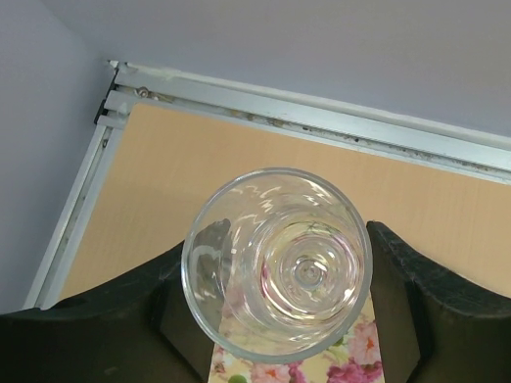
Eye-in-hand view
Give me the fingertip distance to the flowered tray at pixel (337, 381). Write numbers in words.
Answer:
Twenty-one centimetres
